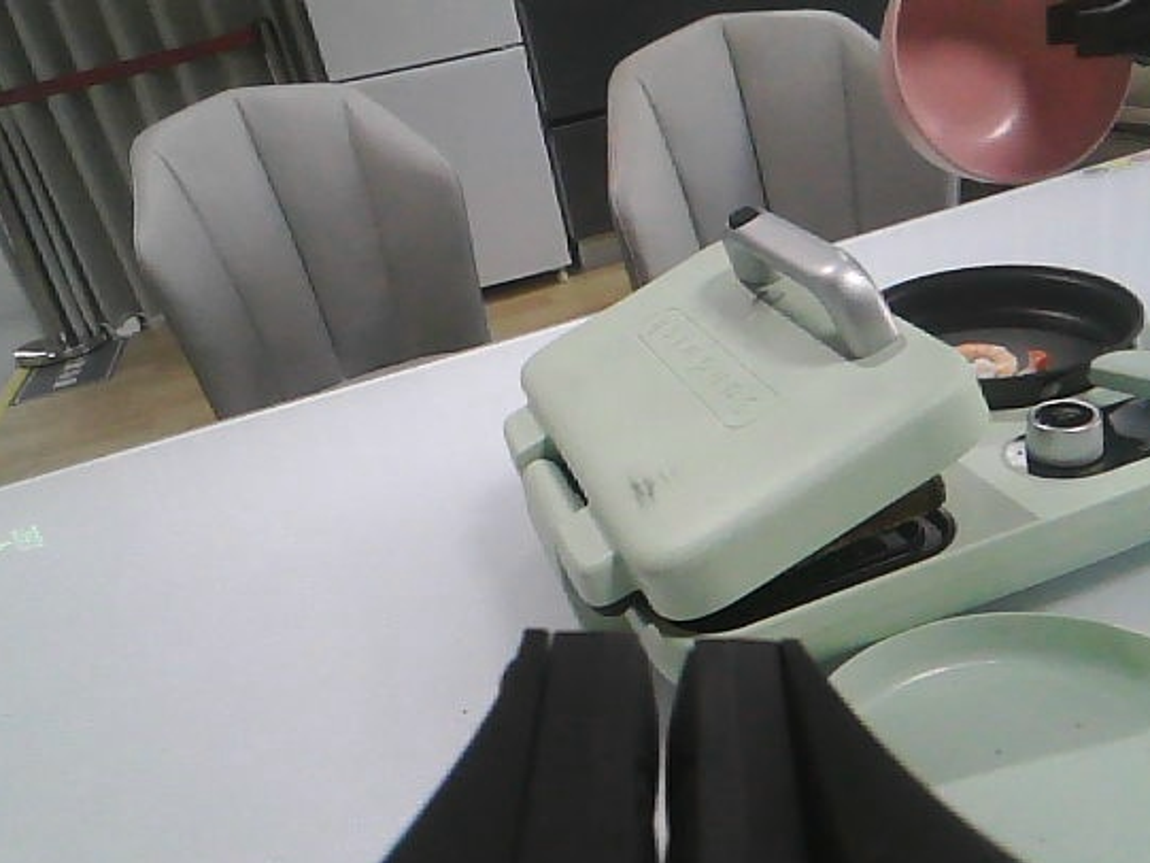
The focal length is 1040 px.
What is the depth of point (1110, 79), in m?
0.511
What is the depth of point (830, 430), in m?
0.421
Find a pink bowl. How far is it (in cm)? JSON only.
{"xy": [1004, 107], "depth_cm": 53.2}
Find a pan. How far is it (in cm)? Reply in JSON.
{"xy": [1057, 317], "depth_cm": 63.2}
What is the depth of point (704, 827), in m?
0.084
